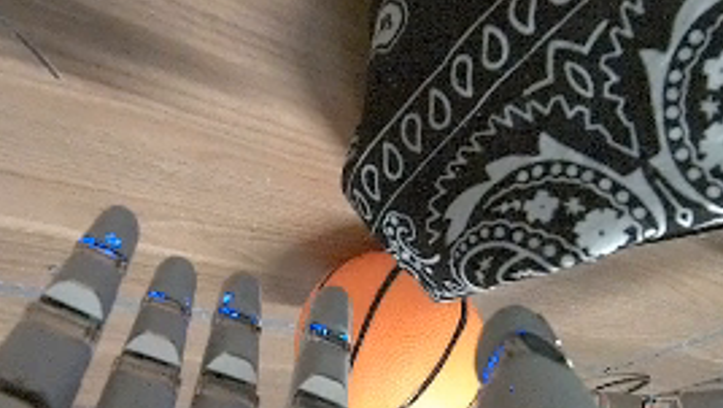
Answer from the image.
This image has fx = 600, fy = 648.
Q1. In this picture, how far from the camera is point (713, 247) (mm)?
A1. It's about 451 millimetres away.

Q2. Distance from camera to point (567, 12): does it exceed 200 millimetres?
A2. no

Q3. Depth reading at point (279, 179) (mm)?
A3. It's about 301 millimetres away.

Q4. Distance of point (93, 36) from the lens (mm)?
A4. It's 215 millimetres away.

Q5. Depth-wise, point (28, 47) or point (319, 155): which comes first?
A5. Going with point (28, 47).

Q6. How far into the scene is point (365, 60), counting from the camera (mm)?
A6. 246 millimetres or so.

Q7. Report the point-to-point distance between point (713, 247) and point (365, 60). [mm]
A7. Roughly 327 millimetres.

